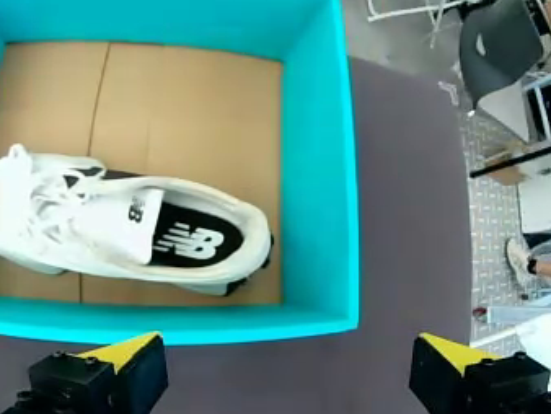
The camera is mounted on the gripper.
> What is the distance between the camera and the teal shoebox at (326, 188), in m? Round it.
0.28 m
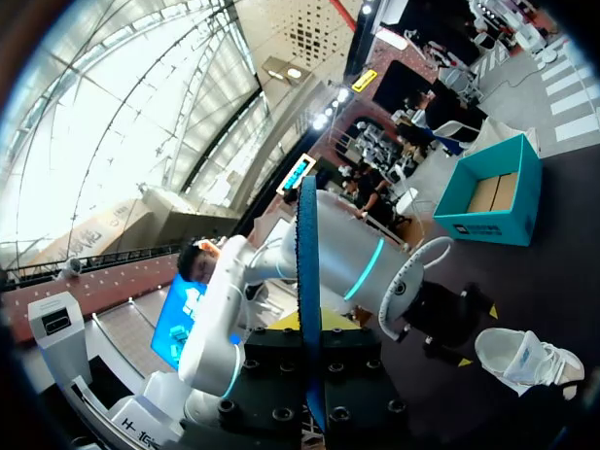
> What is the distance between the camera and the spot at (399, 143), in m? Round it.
4.29 m
